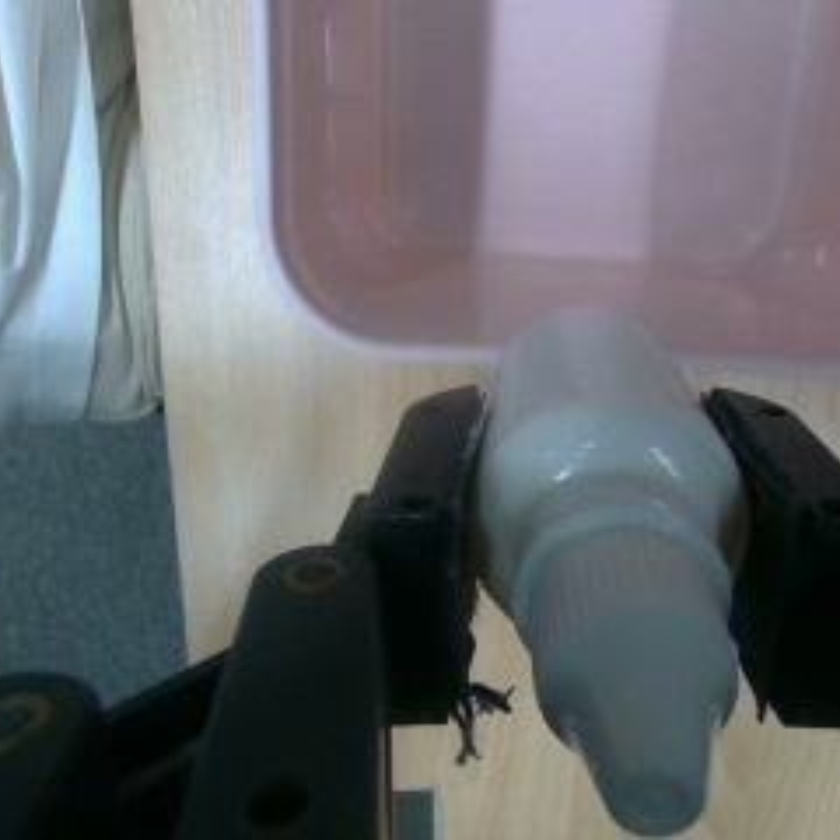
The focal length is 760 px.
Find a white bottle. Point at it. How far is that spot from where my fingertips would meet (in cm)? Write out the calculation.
Where the fingertips would meet: at (576, 463), depth ≈ 11.2 cm
White bottle: at (607, 477), depth ≈ 8.0 cm
Forward = object depth − fingertip depth = 8.0 − 11.2 = -3.2 cm
Right of the fingertips ≈ 0.1 cm
Down from the fingertips ≈ 0.0 cm
Distance = √(forward² + right² + down²) = √((-3.2)² + 0.1² + 0.0²) = 3.2 cm
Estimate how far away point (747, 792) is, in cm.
36.2
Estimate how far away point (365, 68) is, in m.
0.24
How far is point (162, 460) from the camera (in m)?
0.92
